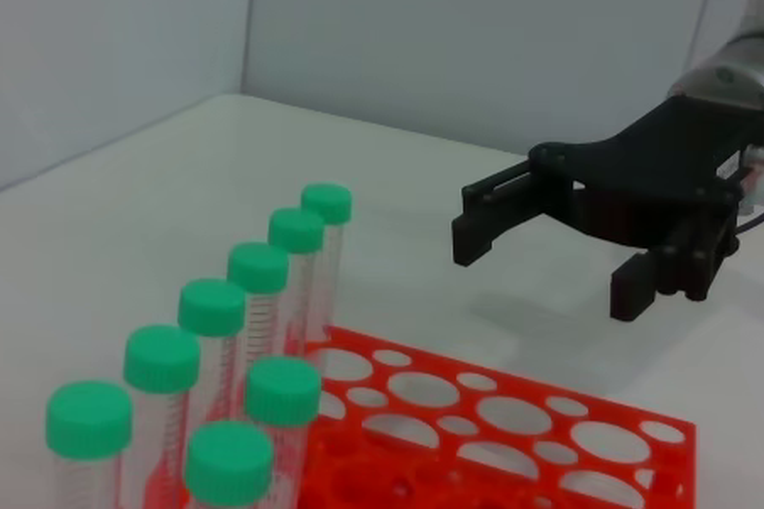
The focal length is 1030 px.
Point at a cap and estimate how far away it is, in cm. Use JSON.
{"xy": [230, 452], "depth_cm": 24.4}
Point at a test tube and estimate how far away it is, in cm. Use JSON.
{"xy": [88, 416], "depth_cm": 25.1}
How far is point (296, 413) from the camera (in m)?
0.28
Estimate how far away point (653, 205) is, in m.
0.44
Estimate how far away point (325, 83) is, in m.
0.98
